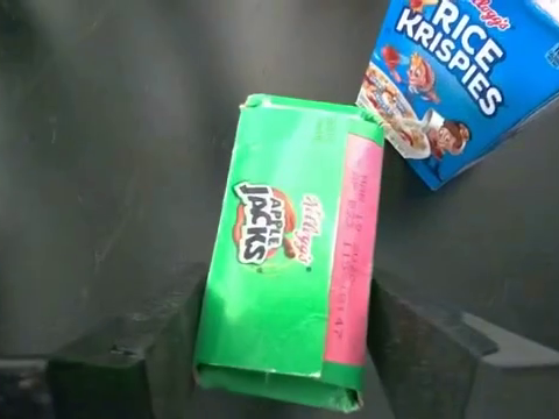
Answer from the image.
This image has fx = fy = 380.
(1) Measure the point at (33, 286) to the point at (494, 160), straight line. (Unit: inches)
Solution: 11.0 inches
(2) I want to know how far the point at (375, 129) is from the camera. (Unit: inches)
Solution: 3.9 inches
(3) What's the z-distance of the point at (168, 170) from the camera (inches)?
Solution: 9.0 inches
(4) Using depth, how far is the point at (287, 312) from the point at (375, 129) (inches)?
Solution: 2.0 inches
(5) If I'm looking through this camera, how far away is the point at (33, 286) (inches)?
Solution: 8.1 inches
